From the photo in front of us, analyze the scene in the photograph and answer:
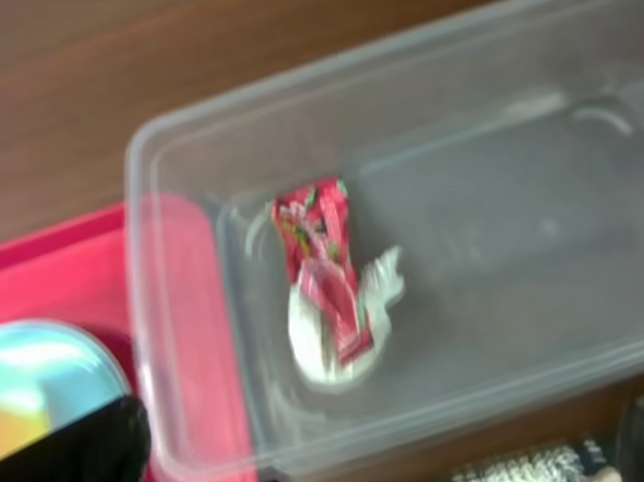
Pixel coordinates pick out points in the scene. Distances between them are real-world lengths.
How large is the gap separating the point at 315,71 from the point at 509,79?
119 millimetres

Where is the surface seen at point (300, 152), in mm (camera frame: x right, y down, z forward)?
(-12, -55, 306)

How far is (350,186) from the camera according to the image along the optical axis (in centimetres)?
33.9

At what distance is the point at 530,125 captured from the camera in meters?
0.32

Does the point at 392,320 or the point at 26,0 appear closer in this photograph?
the point at 392,320

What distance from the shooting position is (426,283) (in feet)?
0.99

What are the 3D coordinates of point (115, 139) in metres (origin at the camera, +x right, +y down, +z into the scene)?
(-0.164, -0.082, 0.414)

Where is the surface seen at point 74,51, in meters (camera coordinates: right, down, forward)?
(-0.219, -0.169, 0.464)

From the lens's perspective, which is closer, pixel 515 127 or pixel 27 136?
pixel 515 127

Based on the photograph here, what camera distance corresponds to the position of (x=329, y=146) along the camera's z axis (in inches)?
12.17

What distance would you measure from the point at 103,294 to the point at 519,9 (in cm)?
32.1

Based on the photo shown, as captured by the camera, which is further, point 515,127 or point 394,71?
point 515,127

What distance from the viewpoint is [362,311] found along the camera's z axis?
27.1 cm

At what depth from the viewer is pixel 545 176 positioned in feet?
1.00

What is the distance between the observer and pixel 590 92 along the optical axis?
309mm

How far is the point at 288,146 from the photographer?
11.78 inches

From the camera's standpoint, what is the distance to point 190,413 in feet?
0.74

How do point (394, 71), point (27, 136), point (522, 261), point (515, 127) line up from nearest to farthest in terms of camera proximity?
point (394, 71) < point (522, 261) < point (515, 127) < point (27, 136)

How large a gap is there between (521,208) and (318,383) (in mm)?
168

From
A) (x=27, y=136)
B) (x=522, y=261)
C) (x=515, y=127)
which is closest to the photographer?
(x=522, y=261)

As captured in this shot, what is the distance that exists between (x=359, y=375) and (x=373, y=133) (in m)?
0.15

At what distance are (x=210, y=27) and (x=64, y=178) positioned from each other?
0.17m

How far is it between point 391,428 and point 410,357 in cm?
4.2
